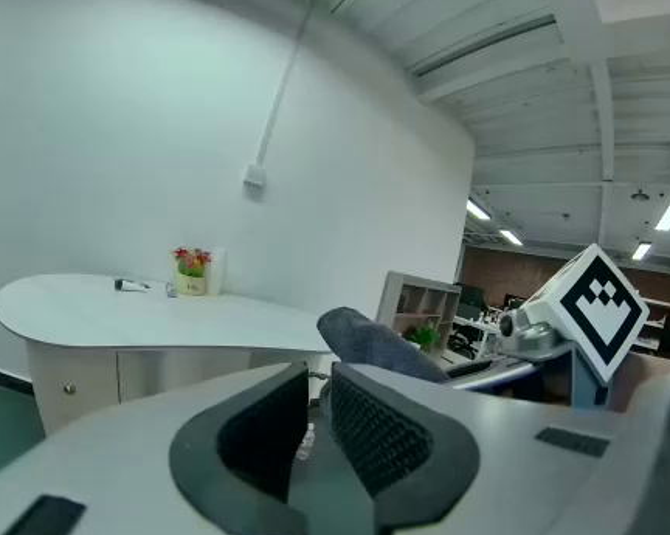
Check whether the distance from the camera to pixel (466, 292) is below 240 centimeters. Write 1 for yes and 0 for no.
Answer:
0
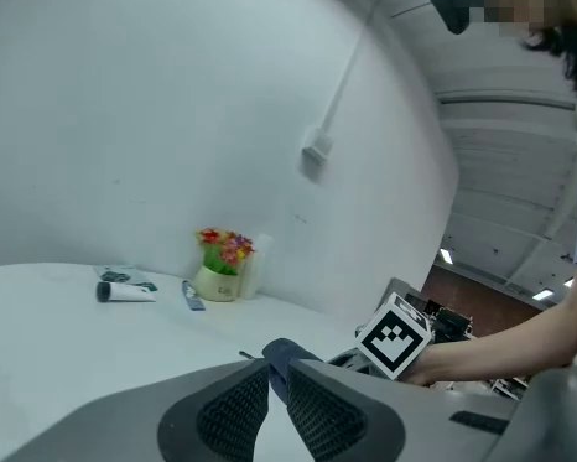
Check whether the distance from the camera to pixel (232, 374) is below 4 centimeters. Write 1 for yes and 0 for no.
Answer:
0
